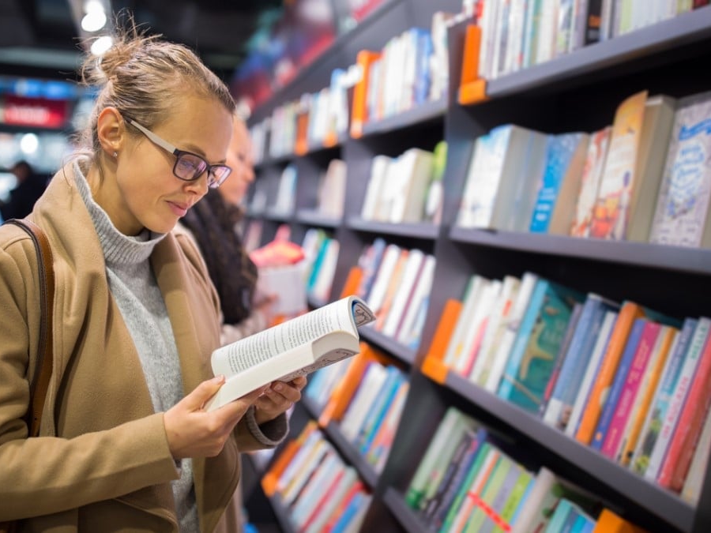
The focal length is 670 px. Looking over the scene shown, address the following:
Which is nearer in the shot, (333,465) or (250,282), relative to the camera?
(250,282)

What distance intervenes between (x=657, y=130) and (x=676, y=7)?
0.77 ft

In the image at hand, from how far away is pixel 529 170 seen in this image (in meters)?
1.75

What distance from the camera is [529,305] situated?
1.65 m

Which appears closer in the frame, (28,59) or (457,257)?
(457,257)

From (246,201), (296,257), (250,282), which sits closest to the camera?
(250,282)

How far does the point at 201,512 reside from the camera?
1162 millimetres

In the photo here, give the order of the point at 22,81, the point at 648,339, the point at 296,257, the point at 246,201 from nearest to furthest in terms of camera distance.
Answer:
the point at 648,339
the point at 296,257
the point at 246,201
the point at 22,81

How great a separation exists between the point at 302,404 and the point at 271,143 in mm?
2258

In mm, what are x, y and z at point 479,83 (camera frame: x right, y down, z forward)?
(334, -496, 1808)

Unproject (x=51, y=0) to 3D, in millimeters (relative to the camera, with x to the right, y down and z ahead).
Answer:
(-3046, -2669, 6626)

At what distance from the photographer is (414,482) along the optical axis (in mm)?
1978

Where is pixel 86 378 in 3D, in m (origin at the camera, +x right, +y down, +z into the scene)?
(-0.41, 0.17, 1.01)

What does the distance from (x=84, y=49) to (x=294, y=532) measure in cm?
199

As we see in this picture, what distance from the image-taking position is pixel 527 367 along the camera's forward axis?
5.23ft

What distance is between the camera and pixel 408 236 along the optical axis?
2883 millimetres

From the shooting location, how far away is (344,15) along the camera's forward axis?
399 centimetres

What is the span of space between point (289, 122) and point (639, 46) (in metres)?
3.28

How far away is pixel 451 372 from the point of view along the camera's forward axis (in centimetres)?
184

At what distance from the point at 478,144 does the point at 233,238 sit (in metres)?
0.76

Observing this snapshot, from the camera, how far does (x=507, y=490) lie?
1.63m

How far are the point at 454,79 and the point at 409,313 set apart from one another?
792 millimetres

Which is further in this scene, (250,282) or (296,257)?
(296,257)
